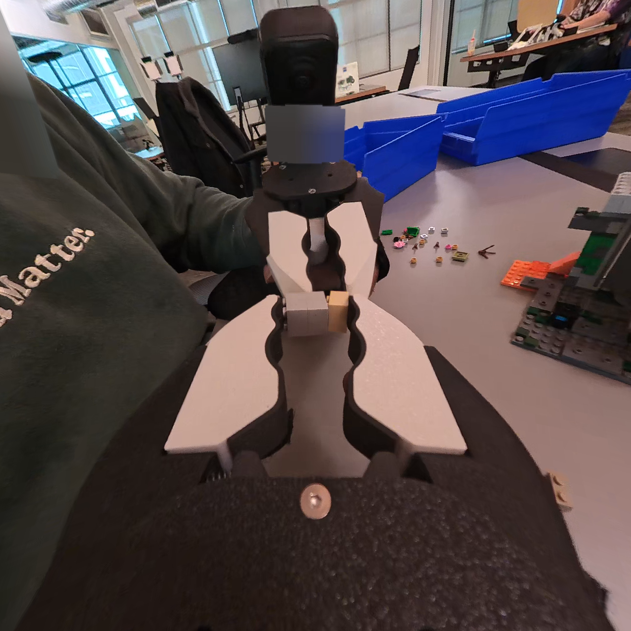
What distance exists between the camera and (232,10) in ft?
16.19

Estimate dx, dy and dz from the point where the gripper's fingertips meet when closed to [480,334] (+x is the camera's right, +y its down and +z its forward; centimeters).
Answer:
(15.2, 2.6, 10.0)

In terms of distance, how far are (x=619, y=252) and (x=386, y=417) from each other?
0.29 m

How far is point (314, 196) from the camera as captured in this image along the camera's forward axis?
19.2cm

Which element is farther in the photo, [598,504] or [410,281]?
[410,281]

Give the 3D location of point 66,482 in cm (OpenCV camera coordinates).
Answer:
(-14.3, 9.6, 15.2)

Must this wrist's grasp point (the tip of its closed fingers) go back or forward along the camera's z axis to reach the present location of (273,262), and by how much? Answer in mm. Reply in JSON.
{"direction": "forward", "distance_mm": 20}

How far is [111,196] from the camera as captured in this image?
25.4cm

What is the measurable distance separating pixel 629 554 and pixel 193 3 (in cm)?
795.1

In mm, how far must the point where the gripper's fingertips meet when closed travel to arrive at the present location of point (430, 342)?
153

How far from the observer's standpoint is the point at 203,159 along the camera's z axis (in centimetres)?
117.7

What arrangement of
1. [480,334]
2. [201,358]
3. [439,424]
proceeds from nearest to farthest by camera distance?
1. [439,424]
2. [201,358]
3. [480,334]

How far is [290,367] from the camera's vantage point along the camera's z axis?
26.0 cm

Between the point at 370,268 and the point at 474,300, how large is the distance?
0.18 metres

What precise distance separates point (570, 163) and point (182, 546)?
0.74 metres

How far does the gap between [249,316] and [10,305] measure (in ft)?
0.52

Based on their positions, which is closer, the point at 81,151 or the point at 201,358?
the point at 201,358

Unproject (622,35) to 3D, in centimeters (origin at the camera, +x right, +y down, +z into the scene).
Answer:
(267.5, -243.4, 230.6)

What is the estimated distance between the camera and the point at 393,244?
39.4 centimetres

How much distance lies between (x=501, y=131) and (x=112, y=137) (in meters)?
0.65

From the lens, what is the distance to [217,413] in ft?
0.23

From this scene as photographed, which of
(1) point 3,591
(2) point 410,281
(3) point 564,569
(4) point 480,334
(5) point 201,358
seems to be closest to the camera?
(3) point 564,569

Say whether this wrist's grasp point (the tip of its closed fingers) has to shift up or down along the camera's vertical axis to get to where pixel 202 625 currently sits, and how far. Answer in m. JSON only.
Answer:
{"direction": "down", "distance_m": 0.052}

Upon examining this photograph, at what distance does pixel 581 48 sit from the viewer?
235.2cm

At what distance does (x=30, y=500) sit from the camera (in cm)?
13.9

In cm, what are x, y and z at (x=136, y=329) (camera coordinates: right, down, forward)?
(-14.7, 1.1, 21.6)

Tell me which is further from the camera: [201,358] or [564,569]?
[201,358]
